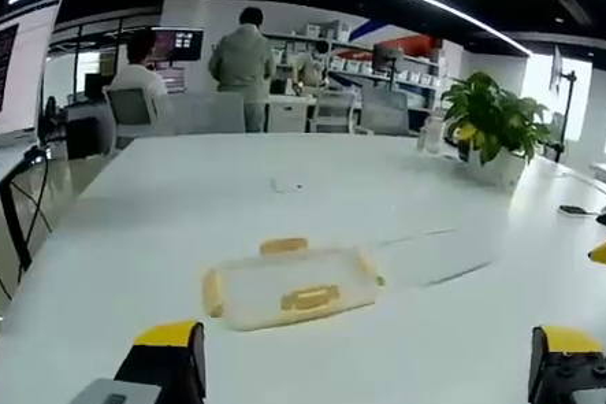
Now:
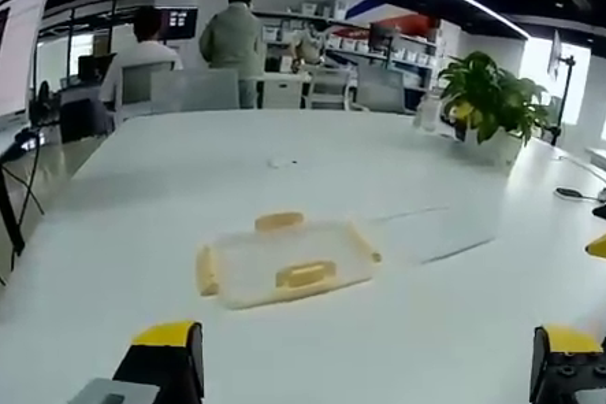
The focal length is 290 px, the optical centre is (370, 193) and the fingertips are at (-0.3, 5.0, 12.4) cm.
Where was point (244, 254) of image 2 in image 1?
[249, 277]
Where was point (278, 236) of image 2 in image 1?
[283, 260]
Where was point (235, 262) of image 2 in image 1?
[240, 285]
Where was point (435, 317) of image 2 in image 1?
[438, 338]
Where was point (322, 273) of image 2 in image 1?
[326, 297]
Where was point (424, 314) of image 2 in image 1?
[427, 335]
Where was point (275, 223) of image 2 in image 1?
[280, 248]
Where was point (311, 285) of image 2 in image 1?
[315, 308]
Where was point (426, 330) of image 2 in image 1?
[428, 351]
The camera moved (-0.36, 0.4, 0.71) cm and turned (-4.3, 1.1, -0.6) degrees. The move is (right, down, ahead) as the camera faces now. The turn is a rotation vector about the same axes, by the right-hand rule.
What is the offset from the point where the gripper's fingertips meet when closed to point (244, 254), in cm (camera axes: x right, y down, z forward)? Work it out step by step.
In image 1: (249, 277)
Lens distortion: too large to triangulate
Estimated depth ~ 30.0 cm
Right of the camera ~ -14.3 cm
Down from the camera ~ 6.8 cm
From the fingertips = (right, down, depth) - fingertips = (-14.3, 6.8, 30.0) - (-0.3, 5.0, 12.4) = (-14.0, 1.8, 17.6) cm
If I closed now, would that point be between the fingertips? no
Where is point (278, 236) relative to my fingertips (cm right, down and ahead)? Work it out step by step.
In image 1: (283, 260)
Lens distortion: small
Corrected for the turn = (283, 260) rotated by (4.3, -1.1, 0.6) degrees = (278, 237)
Shift in y = 237 - 236 = 1 px, too small to triangulate
Estimated depth ~ 33.4 cm
Right of the camera ~ -11.1 cm
Down from the camera ~ 5.1 cm
From the fingertips = (right, down, depth) - fingertips = (-11.1, 5.1, 33.4) - (-0.3, 5.0, 12.4) = (-10.8, 0.1, 21.0) cm
If I closed now, would that point be between the fingertips? no
